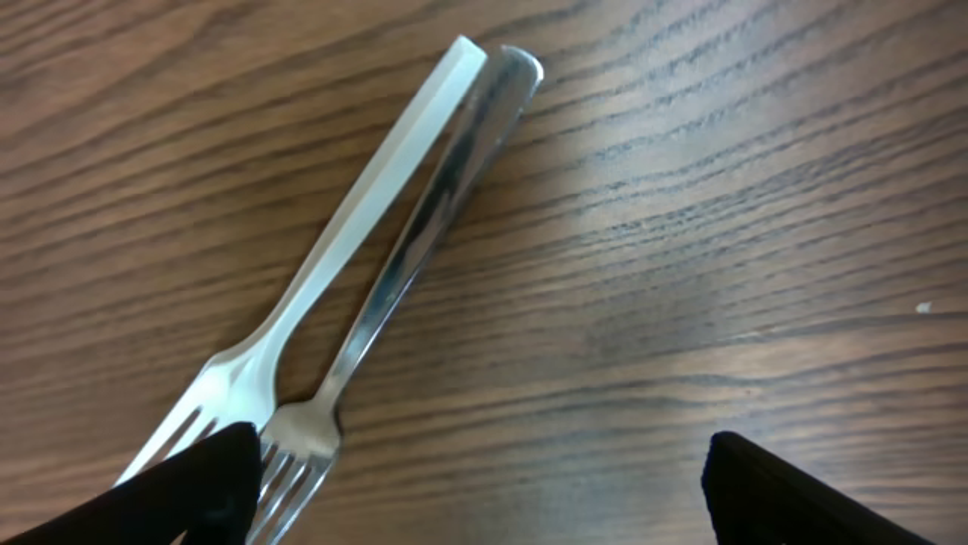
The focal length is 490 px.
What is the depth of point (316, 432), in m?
0.161
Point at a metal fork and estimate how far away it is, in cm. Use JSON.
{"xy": [300, 433], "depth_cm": 16.2}
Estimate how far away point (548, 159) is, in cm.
13.3
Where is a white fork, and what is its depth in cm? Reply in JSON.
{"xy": [230, 394], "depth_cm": 15.9}
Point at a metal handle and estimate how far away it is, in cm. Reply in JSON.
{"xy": [505, 84], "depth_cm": 13.0}
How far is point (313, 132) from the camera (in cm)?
13.9
